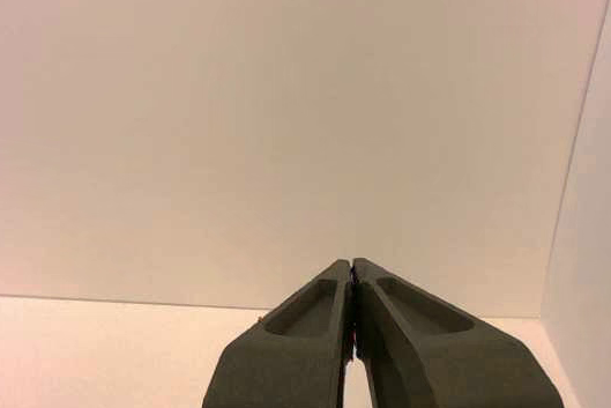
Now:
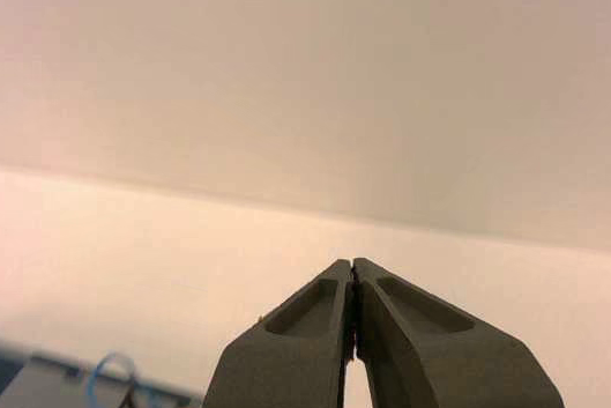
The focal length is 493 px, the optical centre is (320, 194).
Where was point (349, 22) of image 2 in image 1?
[265, 128]
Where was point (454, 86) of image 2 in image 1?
[366, 177]
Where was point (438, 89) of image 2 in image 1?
[352, 182]
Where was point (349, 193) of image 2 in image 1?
[282, 287]
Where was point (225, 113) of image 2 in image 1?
[155, 220]
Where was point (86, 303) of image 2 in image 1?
out of view
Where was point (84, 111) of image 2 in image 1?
[12, 229]
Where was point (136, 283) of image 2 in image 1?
[64, 402]
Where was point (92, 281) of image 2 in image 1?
[15, 405]
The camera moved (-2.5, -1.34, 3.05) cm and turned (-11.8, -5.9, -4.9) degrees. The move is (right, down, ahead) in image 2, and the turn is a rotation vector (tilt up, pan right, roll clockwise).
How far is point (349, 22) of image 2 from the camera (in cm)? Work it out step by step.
In image 1: (265, 128)
Lens distortion: small
Without the rotation = (265, 128) rotated by (11.8, 5.9, 4.9) degrees = (325, 18)
Shift in x = 325 - 349 = -24 px
Pixels from centre = 325 - 320 = 5 px
Depth = (focal length * move right - pixels from centre * move ahead) / shift = (493 * (-2.5) - 5 * 3.05) / (-24) = (-1232.5 - 15.25) / (-24) = -1247.75 / (-24) = 52.0 cm
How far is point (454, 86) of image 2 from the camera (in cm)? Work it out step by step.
In image 1: (366, 177)
Lens distortion: small
Without the rotation = (366, 177) rotated by (11.8, 5.9, 4.9) degrees = (426, 79)
Shift in x = 426 - 454 = -28 px
Pixels from centre = 426 - 320 = 106 px
Depth = (focal length * move right - pixels from centre * move ahead) / shift = (493 * (-2.5) - 106 * 3.05) / (-28) = (-1232.5 - 323.3) / (-28) = -1555.8 / (-28) = 55.6 cm
